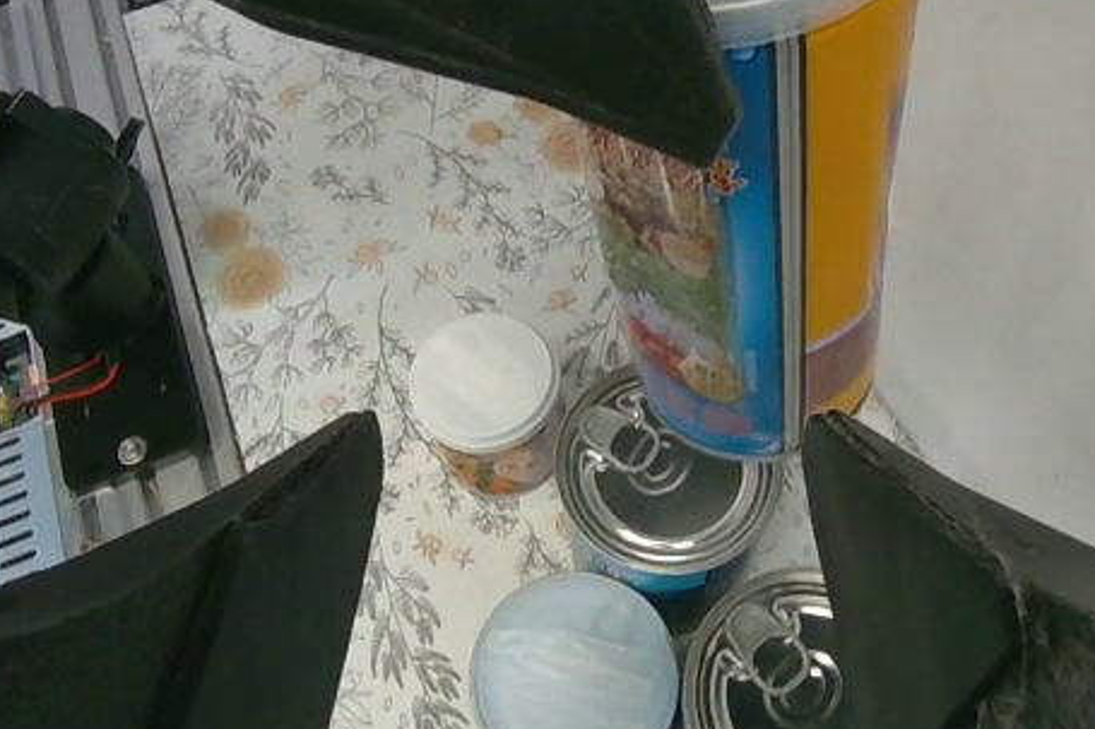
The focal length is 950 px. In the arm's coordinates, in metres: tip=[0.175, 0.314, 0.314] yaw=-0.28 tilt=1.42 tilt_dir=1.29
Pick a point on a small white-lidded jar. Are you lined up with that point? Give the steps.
Small white-lidded jar: at (487, 400)
Spot straight below the gripper: (626, 682)
Gap right in the picture ~ -0.059 m
Gap up in the picture ~ 0.118 m
Picture right, in the arm's axes = (cos(yaw), sin(yaw)) = (cos(-0.28), sin(-0.28)) = (0.961, -0.276)
Picture up, in the arm's axes = (-sin(yaw), cos(yaw)) = (0.276, 0.961)
Move = gap right * picture right + gap up * picture up = -0.059 * (0.961, -0.276) + 0.118 * (0.276, 0.961) = (-0.024, 0.130) m
Goal = tip + move = (0.175, 0.314) + (-0.024, 0.130) = (0.151, 0.444) m
Distance to move = sqrt((-0.024)**2 + 0.130**2) = 0.132 m
Lined up (within 0.02 m)? 0.132 >= 0.02, so no
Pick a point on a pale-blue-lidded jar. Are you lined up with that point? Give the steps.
Pale-blue-lidded jar: at (571, 679)
Spot straight below the gripper: (626, 682)
Gap right in the picture ~ -0.020 m
Gap up in the picture ~ 0.001 m
Picture right, in the arm's axes = (cos(yaw), sin(yaw)) = (cos(-0.28), sin(-0.28)) = (0.961, -0.276)
Picture up, in the arm's axes = (-sin(yaw), cos(yaw)) = (0.276, 0.961)
Move = gap right * picture right + gap up * picture up = -0.020 * (0.961, -0.276) + 0.001 * (0.276, 0.961) = (-0.019, 0.006) m
Goal = tip + move = (0.175, 0.314) + (-0.019, 0.006) = (0.156, 0.320) m
Distance to move = sqrt((-0.019)**2 + 0.006**2) = 0.01992 m
Lined up (within 0.02 m)? 0.01992 < 0.02, so yes
